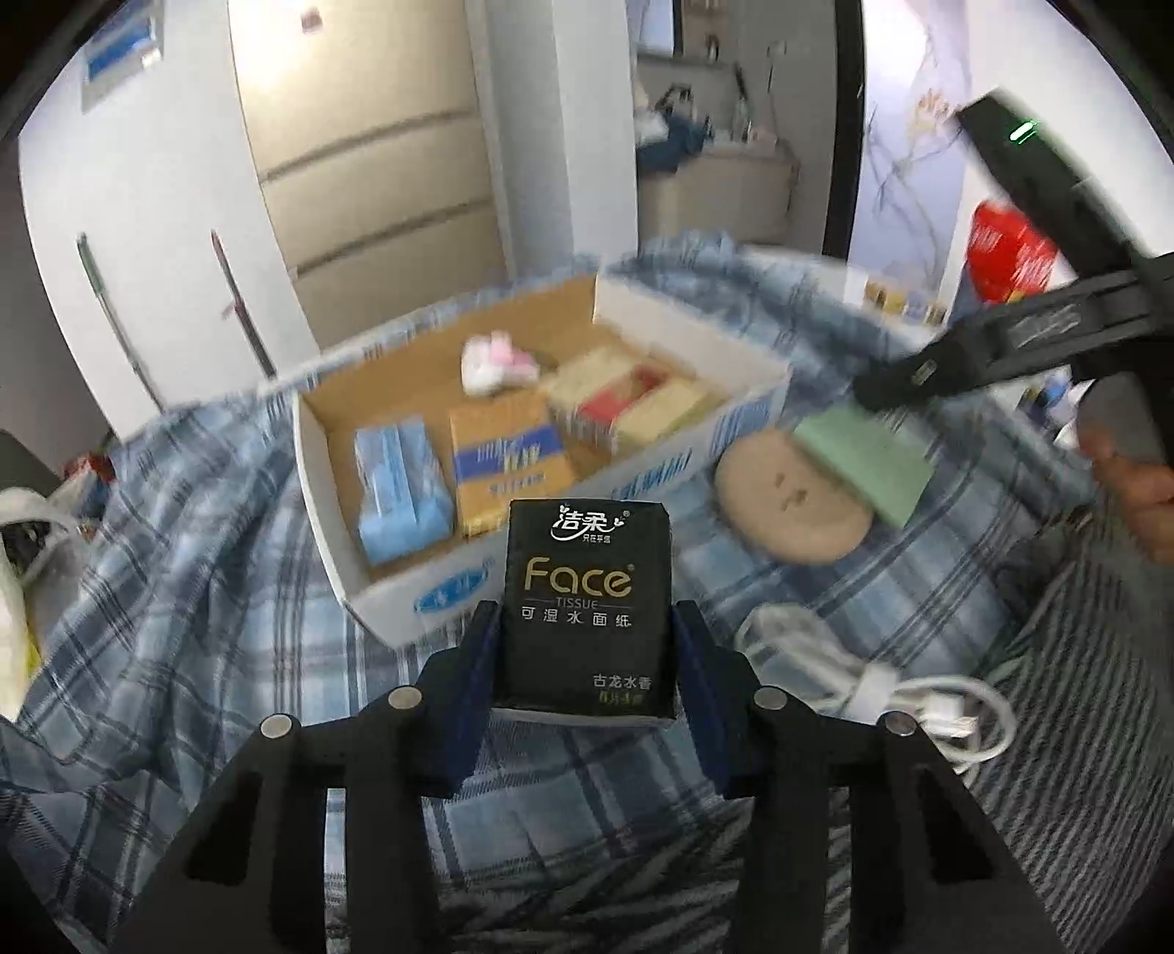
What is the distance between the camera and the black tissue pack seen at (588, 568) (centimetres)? 11.9 cm
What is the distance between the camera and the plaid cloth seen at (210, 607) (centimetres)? 16.4 cm
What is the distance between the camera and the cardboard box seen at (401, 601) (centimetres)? 14.8 cm
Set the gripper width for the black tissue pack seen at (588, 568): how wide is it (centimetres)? 4.3 cm
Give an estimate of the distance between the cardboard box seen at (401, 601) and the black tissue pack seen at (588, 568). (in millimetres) 75 mm
